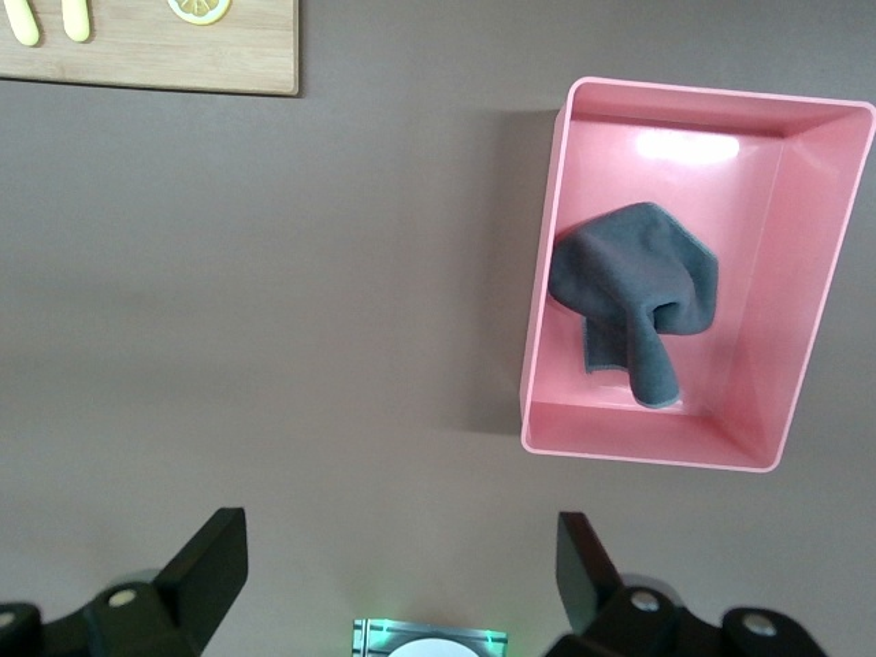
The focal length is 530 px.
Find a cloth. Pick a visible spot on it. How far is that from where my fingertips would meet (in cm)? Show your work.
Where the fingertips would meet: pixel (406, 523), depth: about 16.4 cm
Cloth: pixel (639, 279), depth: about 47.6 cm
Ahead = object depth - fingertip depth = 47.6 - 16.4 = 31.2 cm
Right of the fingertips: about 19.0 cm
Down from the fingertips: about -10.5 cm
Straight-line distance = sqrt(ahead^2 + right^2 + down^2) = sqrt(31.2^2 + 19.0^2 + (-10.5)^2) = 38.0 cm
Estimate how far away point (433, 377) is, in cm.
57.8
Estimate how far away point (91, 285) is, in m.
0.56
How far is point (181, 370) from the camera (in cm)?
58.2
